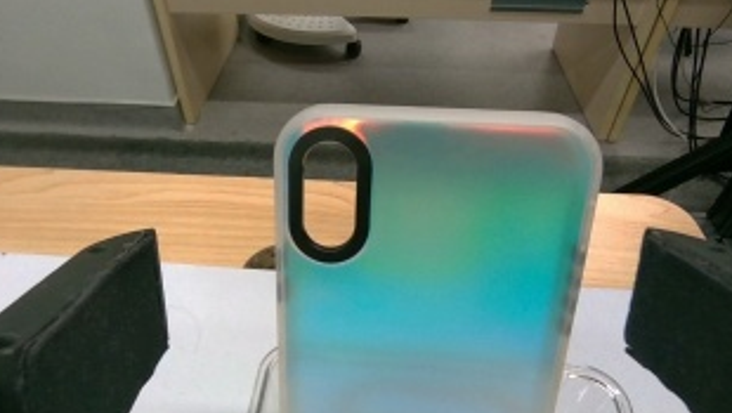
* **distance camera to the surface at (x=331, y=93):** 1.62 m
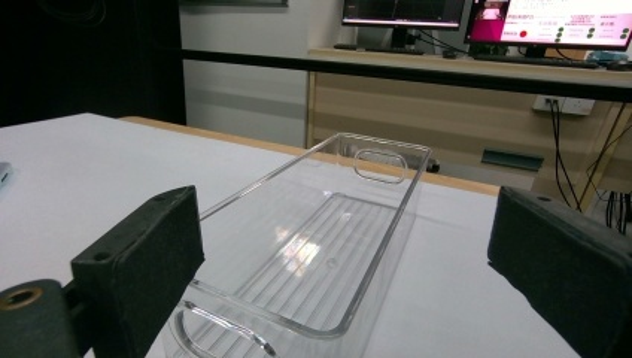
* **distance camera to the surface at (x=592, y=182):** 1.22 m
